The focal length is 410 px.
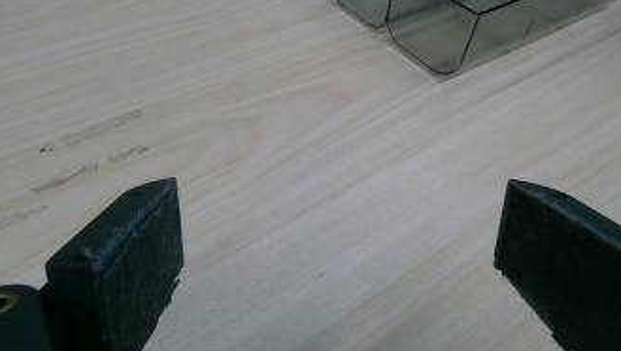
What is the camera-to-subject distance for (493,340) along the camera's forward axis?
152 mm

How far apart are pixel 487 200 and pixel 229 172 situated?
12.3 centimetres

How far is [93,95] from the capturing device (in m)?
0.225

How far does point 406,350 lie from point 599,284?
0.090 metres

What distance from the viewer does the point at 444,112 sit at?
231 millimetres

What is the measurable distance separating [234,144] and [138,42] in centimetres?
11.2

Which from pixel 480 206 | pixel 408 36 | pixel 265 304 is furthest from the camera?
pixel 408 36

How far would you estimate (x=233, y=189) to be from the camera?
18.9 cm

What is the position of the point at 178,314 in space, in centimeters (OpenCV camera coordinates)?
(-4.9, 5.2, 15.2)

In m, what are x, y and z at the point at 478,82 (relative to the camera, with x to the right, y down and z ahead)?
(0.102, -0.057, 0.250)

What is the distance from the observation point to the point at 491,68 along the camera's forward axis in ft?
0.850

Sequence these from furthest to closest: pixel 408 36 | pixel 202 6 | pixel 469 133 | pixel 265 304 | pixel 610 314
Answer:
1. pixel 202 6
2. pixel 408 36
3. pixel 469 133
4. pixel 265 304
5. pixel 610 314

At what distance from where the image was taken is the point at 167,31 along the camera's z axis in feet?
0.880

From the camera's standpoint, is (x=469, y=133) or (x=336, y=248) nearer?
(x=336, y=248)

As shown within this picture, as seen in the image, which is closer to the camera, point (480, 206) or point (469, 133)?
point (480, 206)

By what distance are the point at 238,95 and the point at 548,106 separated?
17.9cm

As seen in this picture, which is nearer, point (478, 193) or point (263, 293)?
point (263, 293)

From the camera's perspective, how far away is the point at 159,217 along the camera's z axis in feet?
0.274

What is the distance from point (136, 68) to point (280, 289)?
163 millimetres

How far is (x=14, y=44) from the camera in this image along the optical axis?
9.88 inches

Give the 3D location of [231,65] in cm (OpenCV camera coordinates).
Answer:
(-4.8, -6.7, 24.8)

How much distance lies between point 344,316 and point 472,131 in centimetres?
12.7

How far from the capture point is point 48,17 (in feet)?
0.892
